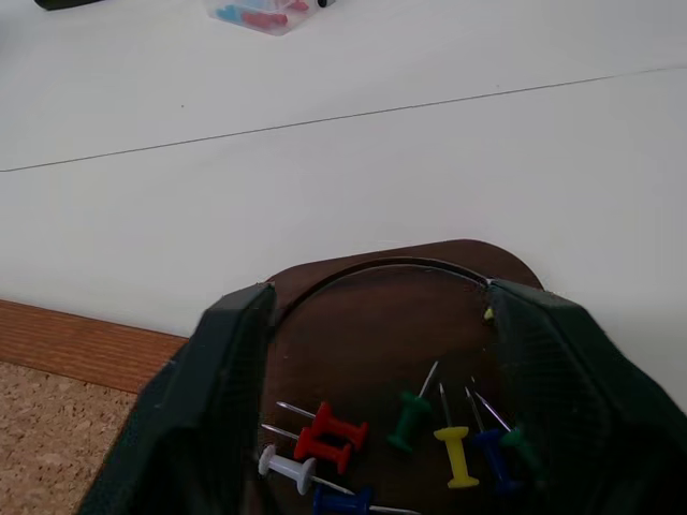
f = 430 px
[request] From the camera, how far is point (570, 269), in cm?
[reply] Around 13cm
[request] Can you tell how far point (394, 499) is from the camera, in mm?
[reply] Around 100mm
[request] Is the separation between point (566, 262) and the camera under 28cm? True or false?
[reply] True
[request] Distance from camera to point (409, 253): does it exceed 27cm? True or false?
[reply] False
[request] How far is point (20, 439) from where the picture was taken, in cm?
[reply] Around 11cm
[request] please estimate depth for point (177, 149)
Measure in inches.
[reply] Around 8in
